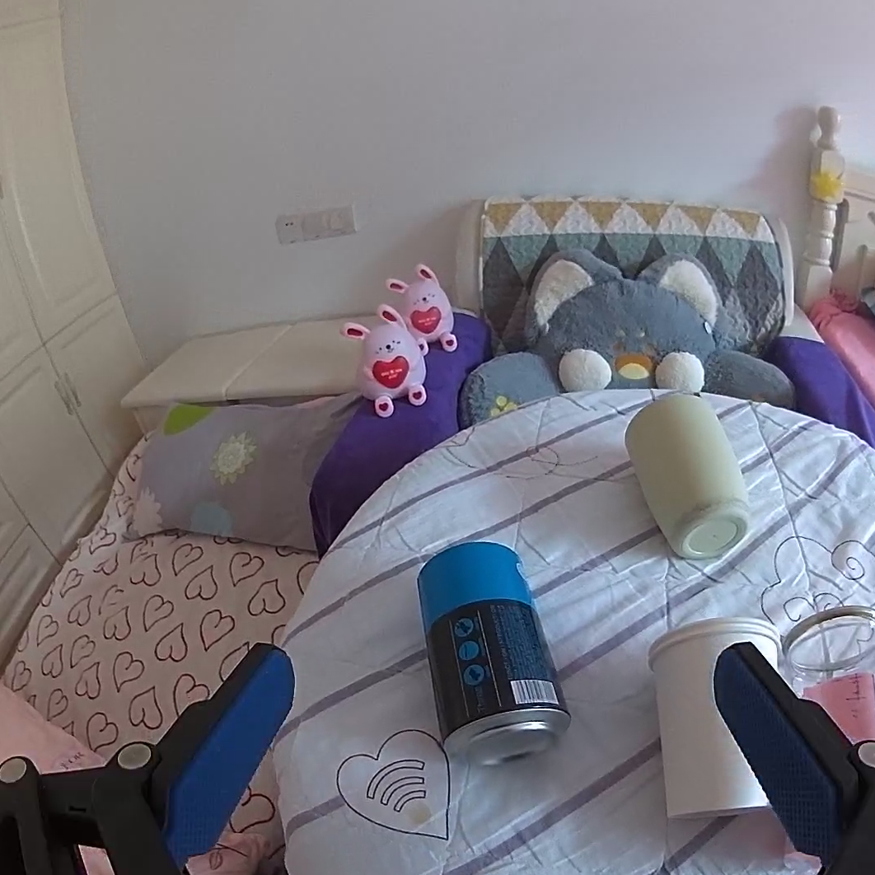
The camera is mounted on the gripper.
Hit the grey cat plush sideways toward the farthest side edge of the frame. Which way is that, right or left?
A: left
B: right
A
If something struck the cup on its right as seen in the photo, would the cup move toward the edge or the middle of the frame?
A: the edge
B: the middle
B
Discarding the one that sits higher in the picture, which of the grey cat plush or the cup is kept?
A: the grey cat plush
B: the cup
B
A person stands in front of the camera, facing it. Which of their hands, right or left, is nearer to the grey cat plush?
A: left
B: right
A
